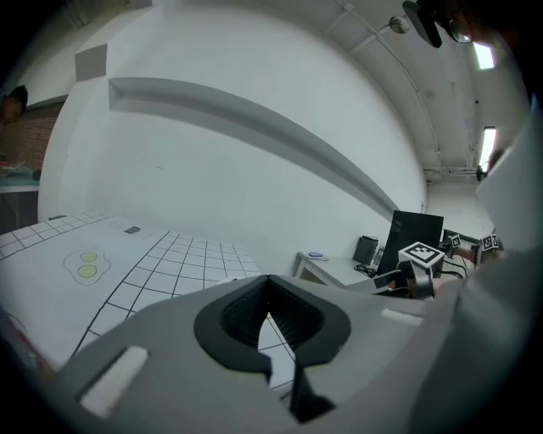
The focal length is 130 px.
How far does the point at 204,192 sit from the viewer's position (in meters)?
0.612

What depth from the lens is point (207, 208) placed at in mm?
629

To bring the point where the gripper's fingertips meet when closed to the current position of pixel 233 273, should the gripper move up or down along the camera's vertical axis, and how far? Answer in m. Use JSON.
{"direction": "down", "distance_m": 0.132}

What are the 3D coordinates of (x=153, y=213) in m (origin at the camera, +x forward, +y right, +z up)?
(0.527, -0.608, 0.013)

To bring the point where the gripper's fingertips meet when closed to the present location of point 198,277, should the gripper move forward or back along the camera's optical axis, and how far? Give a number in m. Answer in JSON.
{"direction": "forward", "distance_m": 0.187}

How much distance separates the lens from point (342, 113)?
70.7 cm

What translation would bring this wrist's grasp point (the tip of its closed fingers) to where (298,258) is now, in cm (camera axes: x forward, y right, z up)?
(77.3, 18.5, -25.3)

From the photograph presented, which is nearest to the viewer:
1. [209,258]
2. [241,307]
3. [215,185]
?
[241,307]

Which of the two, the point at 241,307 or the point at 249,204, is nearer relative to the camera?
the point at 241,307

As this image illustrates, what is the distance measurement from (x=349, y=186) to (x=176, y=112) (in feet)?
4.380

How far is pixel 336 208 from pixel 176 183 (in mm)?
1090

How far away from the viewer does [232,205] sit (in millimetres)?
673

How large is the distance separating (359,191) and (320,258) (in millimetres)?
745

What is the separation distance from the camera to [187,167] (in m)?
0.563

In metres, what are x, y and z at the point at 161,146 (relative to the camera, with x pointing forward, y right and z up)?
(0.495, -0.569, 0.361)

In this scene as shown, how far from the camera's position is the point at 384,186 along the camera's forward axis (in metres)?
1.008

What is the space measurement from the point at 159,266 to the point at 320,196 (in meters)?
0.942

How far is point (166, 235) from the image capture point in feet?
1.498

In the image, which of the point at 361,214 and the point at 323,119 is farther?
the point at 361,214

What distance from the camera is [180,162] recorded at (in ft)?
1.794

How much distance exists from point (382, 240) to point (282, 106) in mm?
1899

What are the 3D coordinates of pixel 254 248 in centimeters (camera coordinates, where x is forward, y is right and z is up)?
(75.3, -9.9, -20.1)

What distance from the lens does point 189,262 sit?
13.69 inches

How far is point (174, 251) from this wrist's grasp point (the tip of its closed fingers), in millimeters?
432

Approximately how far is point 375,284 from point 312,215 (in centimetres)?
75.1

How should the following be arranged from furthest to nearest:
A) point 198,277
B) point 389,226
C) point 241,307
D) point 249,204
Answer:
point 389,226 > point 249,204 > point 198,277 > point 241,307

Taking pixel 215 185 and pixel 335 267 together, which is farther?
pixel 335 267
